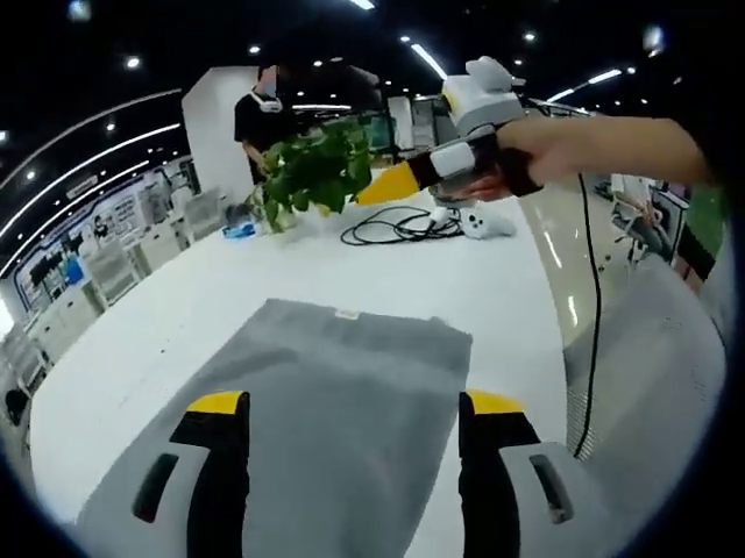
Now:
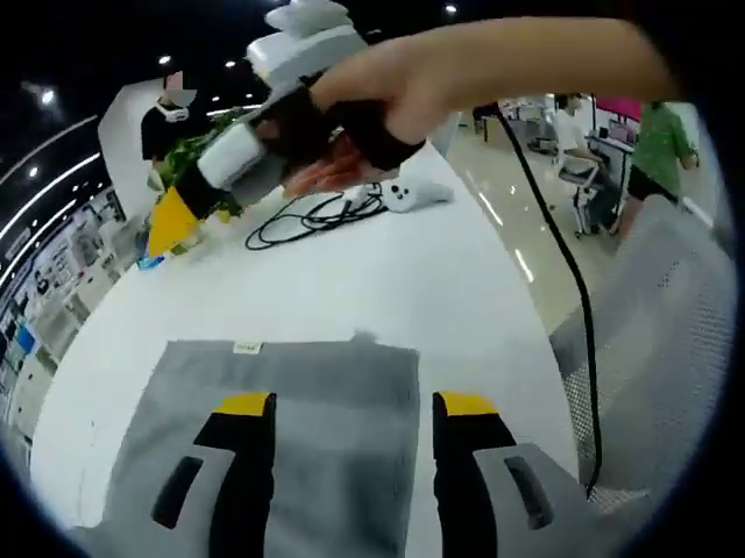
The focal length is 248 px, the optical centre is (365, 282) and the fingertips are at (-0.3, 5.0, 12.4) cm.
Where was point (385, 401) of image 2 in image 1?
[446, 364]
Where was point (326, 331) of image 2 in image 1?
[408, 312]
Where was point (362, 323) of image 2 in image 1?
[438, 311]
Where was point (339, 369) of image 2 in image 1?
[417, 338]
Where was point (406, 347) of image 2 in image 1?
[465, 331]
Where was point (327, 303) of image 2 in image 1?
[413, 294]
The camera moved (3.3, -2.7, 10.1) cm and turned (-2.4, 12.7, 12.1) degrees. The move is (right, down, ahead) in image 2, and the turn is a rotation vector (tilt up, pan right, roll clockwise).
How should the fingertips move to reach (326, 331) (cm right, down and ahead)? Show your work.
In image 1: (408, 312)
Lens distortion: small
Without the rotation = (408, 312) rotated by (2.4, -12.7, -12.1) degrees = (357, 297)
Shift in y = 297 - 331 = -34 px
Pixels from centre = 297 - 282 = 15 px
Depth = (focal length * move down - pixels from centre * move ahead) / shift = (248 * (-2.7) - 15 * 10.1) / (-34) = (-669.6 - 151.5) / (-34) = -821.1 / (-34) = 24.2 cm
Right of the camera: about -3.9 cm
Down from the camera: about 4.9 cm
Offset = (right, down, depth) - fingertips = (-3.9, 4.9, 24.2) - (-0.3, 5.0, 12.4) = (-3.6, -0.1, 11.8) cm
Between the fingers? no
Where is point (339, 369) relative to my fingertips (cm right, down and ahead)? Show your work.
In image 1: (417, 338)
Lens distortion: small
Without the rotation = (417, 338) rotated by (2.4, -12.7, -12.1) degrees = (371, 320)
Shift in y = 320 - 369 = -49 px
Pixels from centre = 320 - 282 = 38 px
Depth = (focal length * move down - pixels from centre * move ahead) / shift = (248 * (-2.7) - 38 * 10.1) / (-49) = (-669.6 - 383.8) / (-49) = -1053.4 / (-49) = 21.5 cm
Right of the camera: about -2.3 cm
Down from the camera: about 7.8 cm
Offset = (right, down, depth) - fingertips = (-2.3, 7.8, 21.5) - (-0.3, 5.0, 12.4) = (-2.0, 2.8, 9.1) cm
Between the fingers? no
